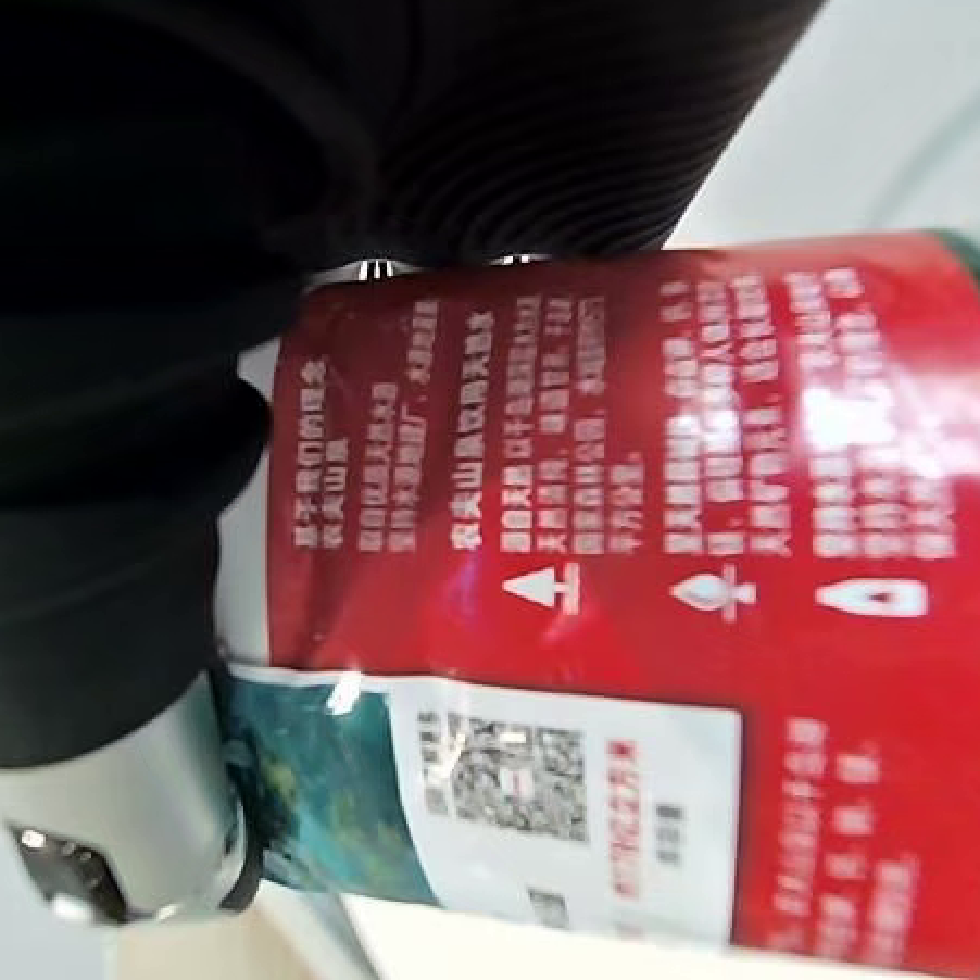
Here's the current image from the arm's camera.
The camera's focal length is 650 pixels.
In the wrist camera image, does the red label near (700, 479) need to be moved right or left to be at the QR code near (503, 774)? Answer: left
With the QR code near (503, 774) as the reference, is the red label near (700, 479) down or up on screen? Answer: up
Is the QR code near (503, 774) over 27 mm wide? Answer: nope
